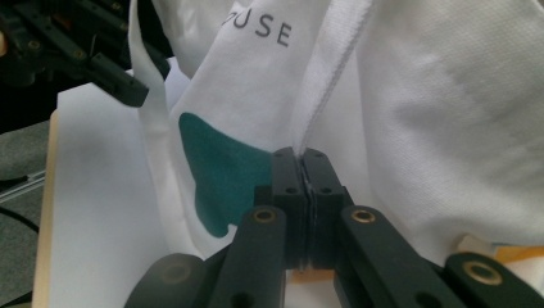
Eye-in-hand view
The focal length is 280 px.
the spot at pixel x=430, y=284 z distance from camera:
4.9 cm
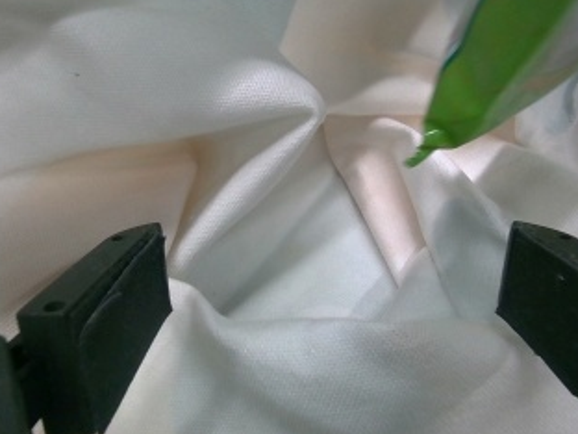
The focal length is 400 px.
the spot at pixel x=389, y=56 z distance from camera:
19.1 cm
